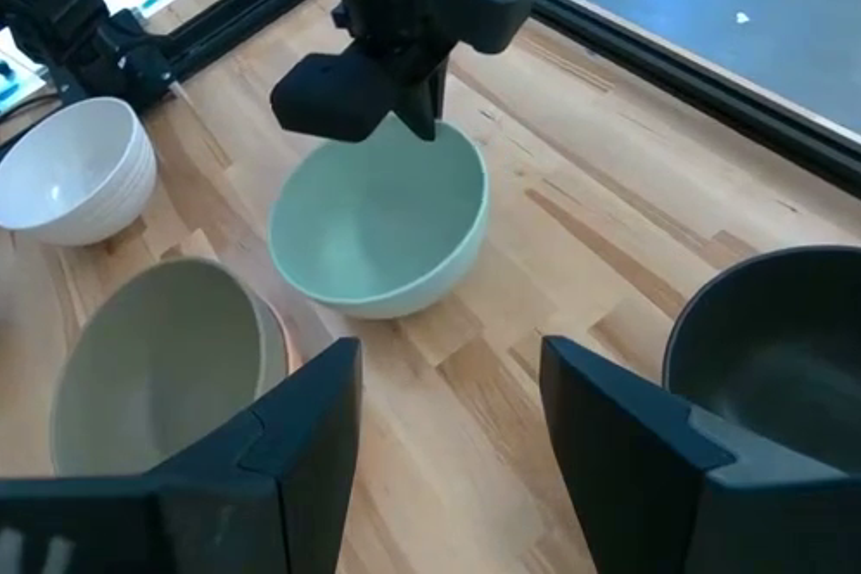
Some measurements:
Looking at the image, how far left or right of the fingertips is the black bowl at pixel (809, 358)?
204 millimeters right
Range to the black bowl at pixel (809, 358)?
297 millimeters
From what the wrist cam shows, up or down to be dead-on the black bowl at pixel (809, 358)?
down
